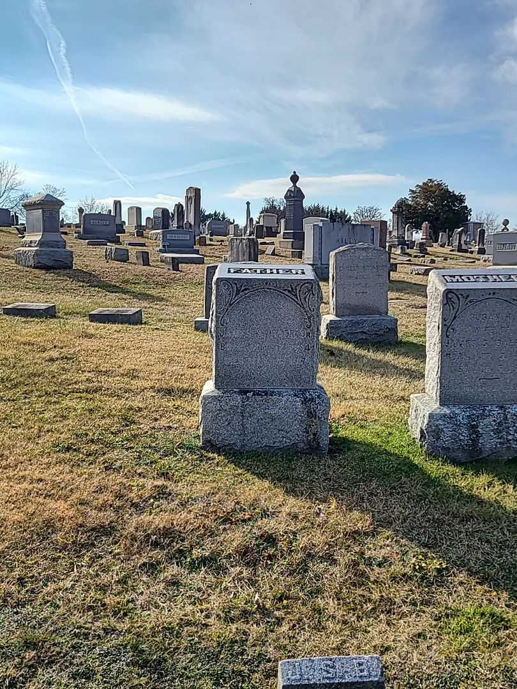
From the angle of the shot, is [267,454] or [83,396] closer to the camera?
[267,454]

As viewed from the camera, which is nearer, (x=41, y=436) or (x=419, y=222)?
(x=41, y=436)

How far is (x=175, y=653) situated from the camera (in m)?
2.25

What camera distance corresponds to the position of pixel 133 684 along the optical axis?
6.87 feet

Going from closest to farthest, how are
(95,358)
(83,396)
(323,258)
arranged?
(83,396)
(95,358)
(323,258)

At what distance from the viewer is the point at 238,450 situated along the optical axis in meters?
4.15

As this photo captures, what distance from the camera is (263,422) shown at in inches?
162

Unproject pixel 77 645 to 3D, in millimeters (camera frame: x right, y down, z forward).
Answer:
(-756, 1261, 2270)

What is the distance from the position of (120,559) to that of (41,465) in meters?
1.26

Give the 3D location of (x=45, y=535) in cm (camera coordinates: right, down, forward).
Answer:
(-117, 105, 299)

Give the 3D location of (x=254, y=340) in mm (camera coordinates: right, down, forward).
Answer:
(-32, -27, 4195)

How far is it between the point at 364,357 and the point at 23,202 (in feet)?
35.6

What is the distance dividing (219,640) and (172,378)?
3753 millimetres

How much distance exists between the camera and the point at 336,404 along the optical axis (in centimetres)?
532

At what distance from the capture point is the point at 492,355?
414 cm

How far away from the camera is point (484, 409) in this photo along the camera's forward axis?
13.6 feet

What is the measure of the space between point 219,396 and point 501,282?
91.4 inches

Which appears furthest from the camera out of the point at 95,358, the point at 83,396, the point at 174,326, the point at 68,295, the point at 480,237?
the point at 480,237

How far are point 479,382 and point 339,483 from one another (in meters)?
1.40

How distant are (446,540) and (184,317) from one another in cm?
796

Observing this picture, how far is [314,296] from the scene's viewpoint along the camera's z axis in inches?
165

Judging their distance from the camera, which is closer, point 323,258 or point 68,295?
point 68,295

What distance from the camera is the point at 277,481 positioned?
146 inches
